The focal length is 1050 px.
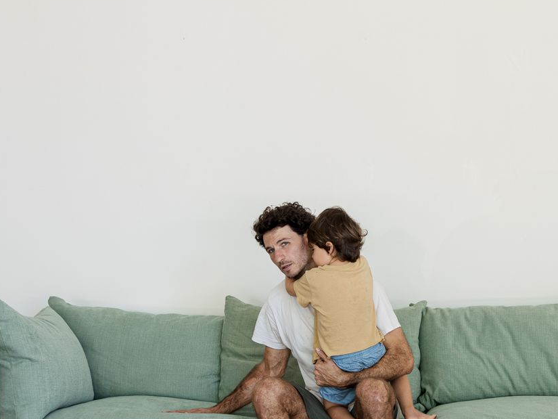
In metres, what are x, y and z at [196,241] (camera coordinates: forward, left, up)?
(5.01, 0.38, -0.15)

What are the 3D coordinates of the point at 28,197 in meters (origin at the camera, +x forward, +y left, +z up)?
(5.12, 1.16, 0.05)

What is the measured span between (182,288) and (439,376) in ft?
4.52

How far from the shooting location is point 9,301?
16.7 ft

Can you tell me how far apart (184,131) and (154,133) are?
0.14 m

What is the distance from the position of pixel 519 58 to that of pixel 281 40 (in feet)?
3.66

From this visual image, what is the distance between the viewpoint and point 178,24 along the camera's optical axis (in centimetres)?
508

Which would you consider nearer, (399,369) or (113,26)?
(399,369)

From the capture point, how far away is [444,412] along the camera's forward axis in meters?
3.86

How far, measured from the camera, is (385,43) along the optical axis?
4927 millimetres

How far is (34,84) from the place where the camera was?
5.16 m

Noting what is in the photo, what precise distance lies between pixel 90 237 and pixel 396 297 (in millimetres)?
1457

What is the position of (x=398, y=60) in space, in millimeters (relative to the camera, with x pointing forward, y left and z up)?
(4914, -559, 697)

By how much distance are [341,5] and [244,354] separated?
1.72 meters

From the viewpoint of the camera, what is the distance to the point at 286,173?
4.95 m

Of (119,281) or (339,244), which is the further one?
(119,281)

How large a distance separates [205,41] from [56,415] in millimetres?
1941

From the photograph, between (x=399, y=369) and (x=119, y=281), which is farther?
(x=119, y=281)

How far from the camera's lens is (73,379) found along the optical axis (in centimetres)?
420

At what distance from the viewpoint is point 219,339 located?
177 inches

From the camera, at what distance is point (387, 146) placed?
16.0 ft
